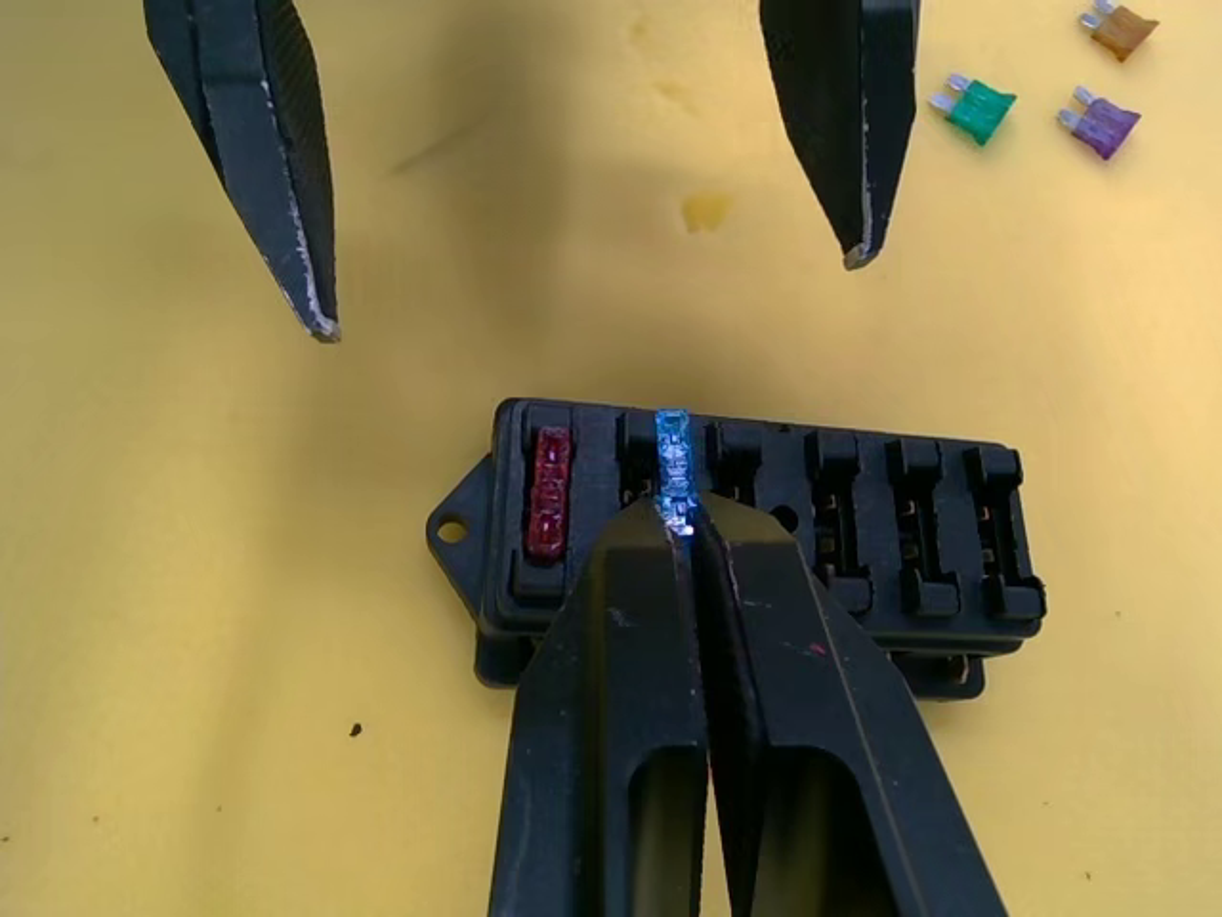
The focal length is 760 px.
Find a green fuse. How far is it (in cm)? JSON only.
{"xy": [978, 109], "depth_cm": 18.8}
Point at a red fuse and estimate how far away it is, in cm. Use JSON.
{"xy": [554, 447], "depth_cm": 11.5}
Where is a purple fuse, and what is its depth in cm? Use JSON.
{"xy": [1100, 125], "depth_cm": 19.1}
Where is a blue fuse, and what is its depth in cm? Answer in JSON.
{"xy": [676, 495], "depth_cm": 10.2}
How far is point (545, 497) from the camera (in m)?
0.112
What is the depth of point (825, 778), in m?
0.059
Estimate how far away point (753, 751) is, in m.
0.060
